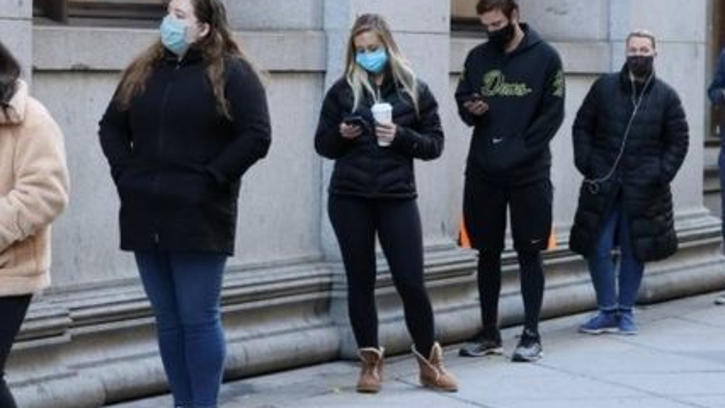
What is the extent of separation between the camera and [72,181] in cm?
984

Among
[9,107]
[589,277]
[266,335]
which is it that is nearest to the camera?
[9,107]

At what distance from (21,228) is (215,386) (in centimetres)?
156

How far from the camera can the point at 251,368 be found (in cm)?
1071

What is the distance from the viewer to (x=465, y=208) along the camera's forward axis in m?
11.4

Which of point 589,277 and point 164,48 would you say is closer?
point 164,48

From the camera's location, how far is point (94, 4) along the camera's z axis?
1059 centimetres

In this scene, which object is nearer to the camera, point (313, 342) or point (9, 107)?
point (9, 107)

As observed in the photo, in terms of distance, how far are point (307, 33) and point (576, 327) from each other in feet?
9.16

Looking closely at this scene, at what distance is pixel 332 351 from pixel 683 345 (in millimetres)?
2185

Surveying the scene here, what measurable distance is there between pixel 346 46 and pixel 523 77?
92 centimetres

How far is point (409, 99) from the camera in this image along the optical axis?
32.8ft

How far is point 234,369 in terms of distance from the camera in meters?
10.6

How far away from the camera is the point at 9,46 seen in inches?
363

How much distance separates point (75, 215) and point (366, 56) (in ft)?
4.96

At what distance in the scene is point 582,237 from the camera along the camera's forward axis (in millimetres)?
12403

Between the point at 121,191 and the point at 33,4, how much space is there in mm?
1717

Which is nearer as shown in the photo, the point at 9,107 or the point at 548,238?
the point at 9,107

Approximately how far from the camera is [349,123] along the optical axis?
32.2 feet

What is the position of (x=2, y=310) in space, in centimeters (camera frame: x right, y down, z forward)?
(-124, 37, 749)

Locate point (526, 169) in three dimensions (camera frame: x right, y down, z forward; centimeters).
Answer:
(84, -18, 1109)

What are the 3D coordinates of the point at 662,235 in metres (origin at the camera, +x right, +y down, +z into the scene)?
(1.73, 0.18, 12.45)

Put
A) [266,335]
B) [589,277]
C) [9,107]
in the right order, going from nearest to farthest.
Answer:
[9,107], [266,335], [589,277]
